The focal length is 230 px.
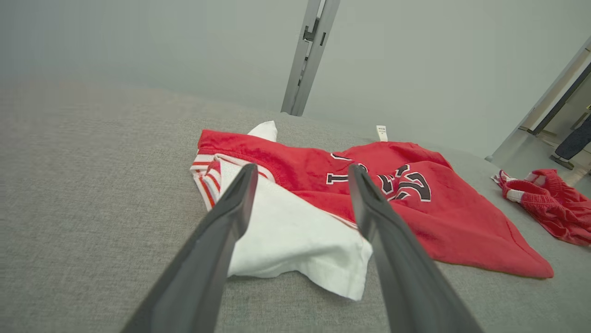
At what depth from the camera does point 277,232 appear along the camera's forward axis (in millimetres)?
167

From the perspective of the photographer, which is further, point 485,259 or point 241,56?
point 241,56

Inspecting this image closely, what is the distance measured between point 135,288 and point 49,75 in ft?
1.288

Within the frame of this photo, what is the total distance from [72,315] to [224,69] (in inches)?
24.49

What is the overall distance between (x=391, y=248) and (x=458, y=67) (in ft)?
3.019

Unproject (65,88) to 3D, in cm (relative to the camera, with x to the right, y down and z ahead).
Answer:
(-32.6, -10.0, 30.2)

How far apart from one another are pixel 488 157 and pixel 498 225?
972 millimetres

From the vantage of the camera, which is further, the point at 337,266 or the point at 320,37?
the point at 320,37

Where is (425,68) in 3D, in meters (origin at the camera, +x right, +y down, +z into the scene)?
(0.428, -0.299, 0.726)

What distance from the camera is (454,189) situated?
30.6 centimetres

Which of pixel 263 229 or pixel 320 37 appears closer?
pixel 263 229

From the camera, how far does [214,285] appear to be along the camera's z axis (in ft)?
0.208

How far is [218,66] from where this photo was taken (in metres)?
0.628

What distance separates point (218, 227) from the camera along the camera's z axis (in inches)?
2.82

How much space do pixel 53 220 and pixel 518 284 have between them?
0.452 m

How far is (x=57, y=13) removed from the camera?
493 millimetres

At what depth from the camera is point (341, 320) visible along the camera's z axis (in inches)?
6.45

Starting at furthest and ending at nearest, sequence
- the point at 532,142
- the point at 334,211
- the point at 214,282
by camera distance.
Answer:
1. the point at 532,142
2. the point at 334,211
3. the point at 214,282

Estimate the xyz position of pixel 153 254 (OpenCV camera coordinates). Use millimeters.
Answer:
(-104, 70, 162)

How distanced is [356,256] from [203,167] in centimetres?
16.0

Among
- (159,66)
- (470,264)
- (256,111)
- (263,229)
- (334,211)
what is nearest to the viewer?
(263,229)

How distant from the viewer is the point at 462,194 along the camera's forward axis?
0.997ft

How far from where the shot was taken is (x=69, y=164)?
199 millimetres
